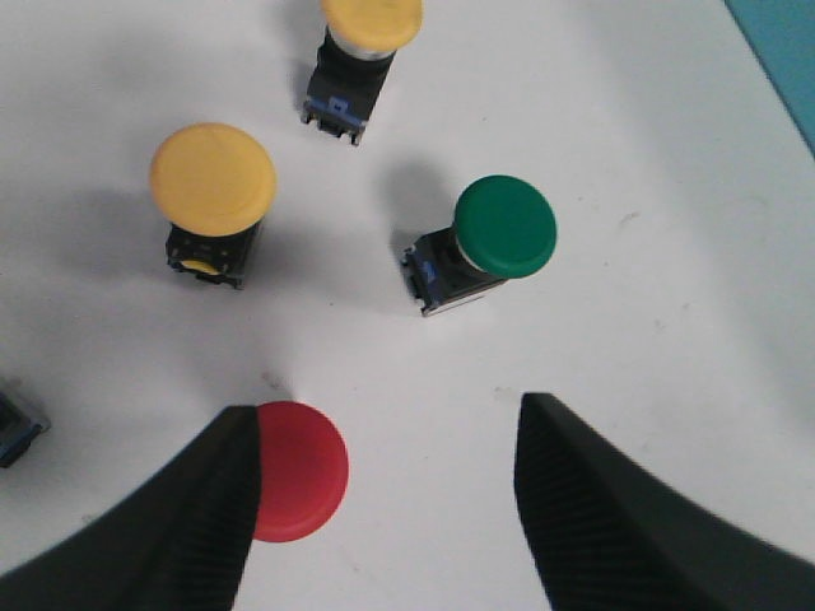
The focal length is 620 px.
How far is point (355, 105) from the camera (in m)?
0.264
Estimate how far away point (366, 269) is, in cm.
28.9
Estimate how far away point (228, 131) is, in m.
0.209
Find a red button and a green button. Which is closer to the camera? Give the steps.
Red button: pixel (299, 472), depth ≈ 19.7 cm
Green button: pixel (506, 228), depth ≈ 22.1 cm
Comparison: 19.7 < 22.1
Closer: red button
